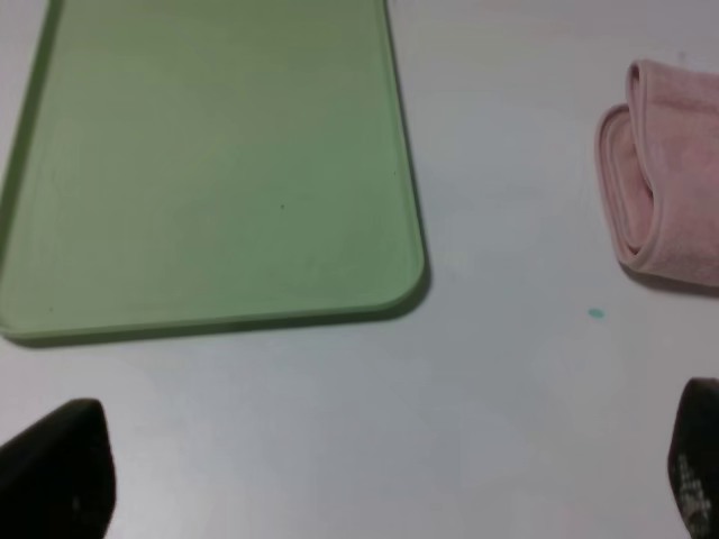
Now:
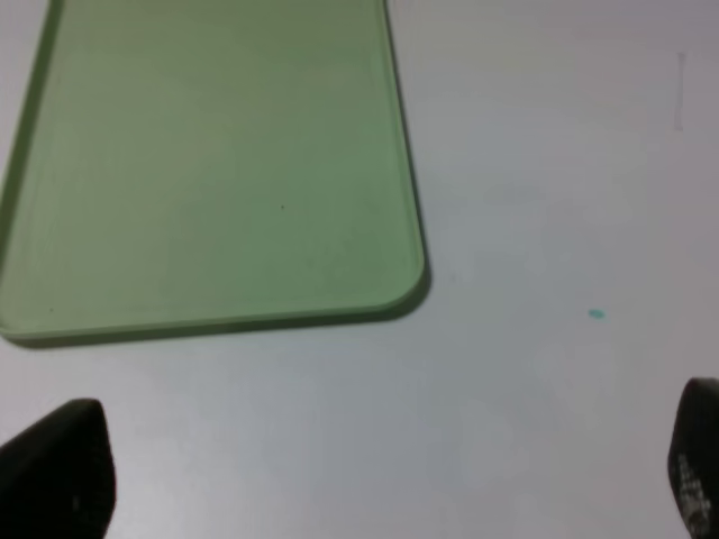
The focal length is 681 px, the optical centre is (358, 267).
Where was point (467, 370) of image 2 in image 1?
[467, 369]
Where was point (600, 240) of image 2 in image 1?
[600, 240]
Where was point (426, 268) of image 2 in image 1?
[426, 268]
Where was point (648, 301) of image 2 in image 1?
[649, 301]
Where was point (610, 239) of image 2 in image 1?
[610, 239]
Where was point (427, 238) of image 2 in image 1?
[427, 238]
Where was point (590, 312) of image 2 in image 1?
[589, 312]
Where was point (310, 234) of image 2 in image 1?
[310, 233]
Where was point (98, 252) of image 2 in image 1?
[97, 251]
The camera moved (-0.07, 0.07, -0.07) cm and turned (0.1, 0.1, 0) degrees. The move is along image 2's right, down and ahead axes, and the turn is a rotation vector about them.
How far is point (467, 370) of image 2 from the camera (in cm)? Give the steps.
Match in image 1: (467, 369)
Lens distortion: small
Without the rotation = (467, 369) rotated by (-0.1, -0.1, 0) degrees = (466, 370)
Parallax in x = 466 − 467 = -1 px, too small to triangulate
Estimated depth ≈ 38.4 cm
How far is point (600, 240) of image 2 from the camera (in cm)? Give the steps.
Match in image 1: (600, 240)
Lens distortion: small
Without the rotation = (600, 240) rotated by (-0.1, -0.1, 0) degrees = (599, 241)
Parallax in x = 599 − 600 = -1 px, too small to triangulate
Estimated depth ≈ 43.1 cm
